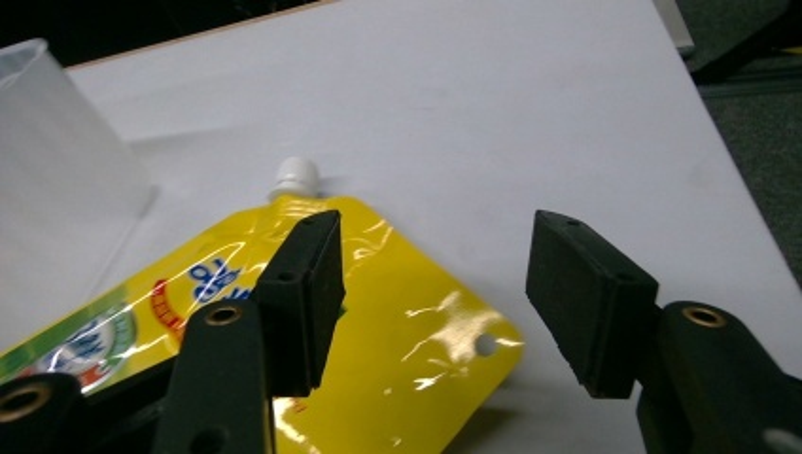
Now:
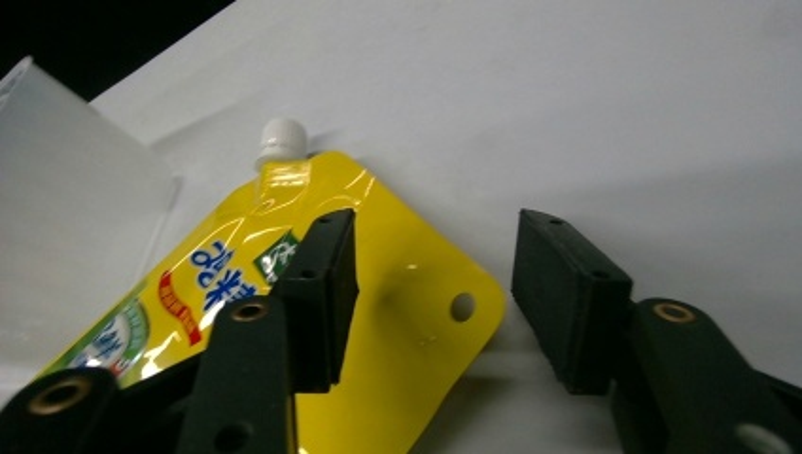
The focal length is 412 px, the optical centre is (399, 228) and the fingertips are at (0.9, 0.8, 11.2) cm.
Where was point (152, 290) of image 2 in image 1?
[145, 298]
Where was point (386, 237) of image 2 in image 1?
[406, 280]
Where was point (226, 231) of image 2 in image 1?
[228, 250]
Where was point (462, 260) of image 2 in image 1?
[480, 308]
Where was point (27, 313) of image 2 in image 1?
out of view
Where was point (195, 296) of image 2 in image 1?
[190, 308]
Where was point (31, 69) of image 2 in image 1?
[44, 54]
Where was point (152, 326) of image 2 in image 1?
[139, 333]
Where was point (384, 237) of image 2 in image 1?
[404, 280]
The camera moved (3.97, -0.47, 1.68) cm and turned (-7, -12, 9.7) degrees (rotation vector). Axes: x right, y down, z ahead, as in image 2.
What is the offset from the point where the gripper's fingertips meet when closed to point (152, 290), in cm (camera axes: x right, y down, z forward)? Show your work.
In image 1: (145, 298)
Lens distortion: small
Corrected for the turn = (145, 298) rotated by (7, 12, -9.7) degrees = (264, 273)
Shift in x = 264 - 152 = 112 px
Pixels from centre = 264 - 399 = -135 px
Depth = (focal length × move right - pixels from centre × move ahead) / shift = (412 × 3.97 - (-135) × 1.68) / 112 = (1635.64 - (-226.8)) / 112 = 1862.44 / 112 = 16.6 cm
Right of the camera = (x - centre x) × depth / focal length = (152 - 399) × 16.6 / 412 = -10.0 cm
Down from the camera = (y - centre y) × depth / focal length = (290 - 228) × 16.6 / 412 = 2.5 cm
From the fingertips = (right, down, depth) - fingertips = (-10.0, 2.5, 16.6) - (0.9, 0.8, 11.2) = (-10.9, 1.7, 5.4) cm
Between the fingers? no
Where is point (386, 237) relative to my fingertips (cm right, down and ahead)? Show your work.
In image 1: (406, 280)
Lens distortion: small
Corrected for the turn = (406, 280) rotated by (7, 12, -9.7) degrees = (498, 221)
Shift in x = 498 - 386 = 112 px
Pixels from centre = 498 - 399 = 99 px
Depth = (focal length × move right - pixels from centre × move ahead) / shift = (412 × 3.97 - 99 × 1.68) / 112 = (1635.64 - 166.32) / 112 = 1469.32 / 112 = 13.1 cm
Right of the camera = (x - centre x) × depth / focal length = (386 - 399) × 13.1 / 412 = -0.4 cm
Down from the camera = (y - centre y) × depth / focal length = (237 - 228) × 13.1 / 412 = 0.3 cm
From the fingertips = (right, down, depth) - fingertips = (-0.4, 0.3, 13.1) - (0.9, 0.8, 11.2) = (-1.3, -0.5, 1.9) cm
Between the fingers? no
